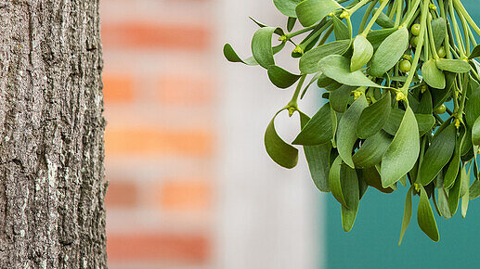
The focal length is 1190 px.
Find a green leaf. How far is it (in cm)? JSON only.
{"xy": [400, 151], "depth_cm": 79.2}
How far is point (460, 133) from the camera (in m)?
0.859
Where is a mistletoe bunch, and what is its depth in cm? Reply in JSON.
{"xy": [408, 70], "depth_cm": 82.4}
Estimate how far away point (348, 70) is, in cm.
78.8
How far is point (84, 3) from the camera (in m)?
0.875
